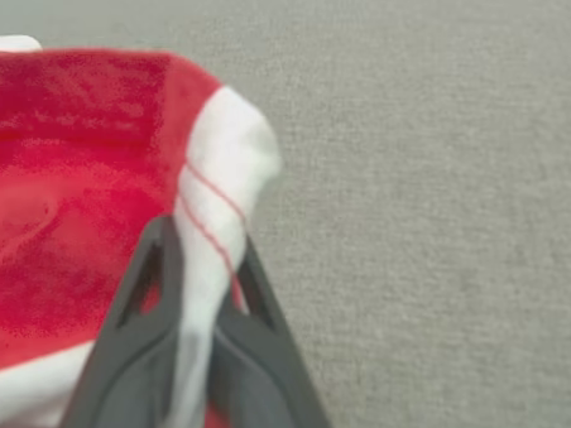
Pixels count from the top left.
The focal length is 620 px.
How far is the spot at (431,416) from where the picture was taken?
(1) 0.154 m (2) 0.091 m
1
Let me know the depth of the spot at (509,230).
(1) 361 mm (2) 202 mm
2
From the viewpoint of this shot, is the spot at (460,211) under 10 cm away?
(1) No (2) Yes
1
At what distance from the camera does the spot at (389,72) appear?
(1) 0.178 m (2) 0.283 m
2
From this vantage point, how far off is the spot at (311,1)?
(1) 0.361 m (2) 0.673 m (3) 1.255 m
1
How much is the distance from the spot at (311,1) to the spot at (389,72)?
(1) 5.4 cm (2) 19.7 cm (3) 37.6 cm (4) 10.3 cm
4
